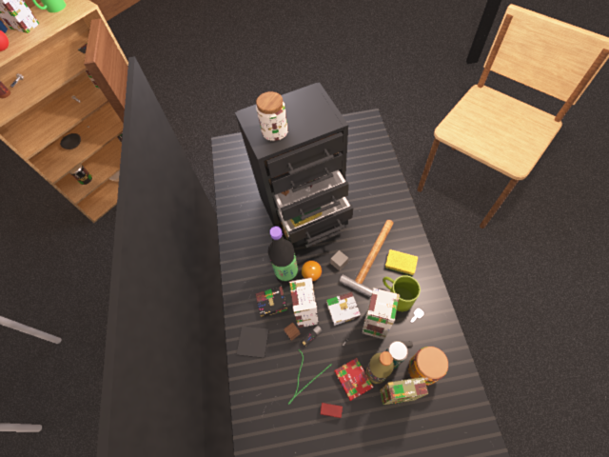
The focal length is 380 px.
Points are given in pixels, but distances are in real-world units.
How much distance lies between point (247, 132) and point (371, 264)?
576 mm

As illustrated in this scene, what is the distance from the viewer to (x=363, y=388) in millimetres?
1062

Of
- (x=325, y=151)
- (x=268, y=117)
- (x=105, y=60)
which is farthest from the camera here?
(x=105, y=60)

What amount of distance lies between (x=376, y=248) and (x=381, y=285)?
12.1cm

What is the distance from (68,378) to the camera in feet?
5.792

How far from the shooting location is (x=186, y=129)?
2.484m

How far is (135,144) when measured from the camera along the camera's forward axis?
1102 millimetres

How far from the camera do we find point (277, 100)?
0.918 meters

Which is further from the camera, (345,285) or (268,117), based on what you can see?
(345,285)

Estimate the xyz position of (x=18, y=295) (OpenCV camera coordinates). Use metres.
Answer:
(-1.495, 0.351, 1.985)

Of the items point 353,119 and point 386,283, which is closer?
point 386,283

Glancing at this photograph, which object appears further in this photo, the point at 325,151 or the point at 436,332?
the point at 436,332

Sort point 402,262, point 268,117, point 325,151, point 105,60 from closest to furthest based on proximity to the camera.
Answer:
point 268,117 < point 325,151 < point 402,262 < point 105,60

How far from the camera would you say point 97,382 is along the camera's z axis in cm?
174.9

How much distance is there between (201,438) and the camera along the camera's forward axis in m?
1.198

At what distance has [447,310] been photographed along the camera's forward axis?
46.37 inches

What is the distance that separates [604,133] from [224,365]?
2497 mm

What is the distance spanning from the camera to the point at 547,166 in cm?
216.6

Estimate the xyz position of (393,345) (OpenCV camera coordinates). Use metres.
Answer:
(0.237, 0.310, 1.009)

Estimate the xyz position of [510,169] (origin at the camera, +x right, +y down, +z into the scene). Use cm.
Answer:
(87.8, -24.9, 161.8)

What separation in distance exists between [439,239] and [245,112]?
1330 millimetres

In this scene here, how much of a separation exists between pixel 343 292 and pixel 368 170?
1.637 feet

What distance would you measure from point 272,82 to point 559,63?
170.4 cm
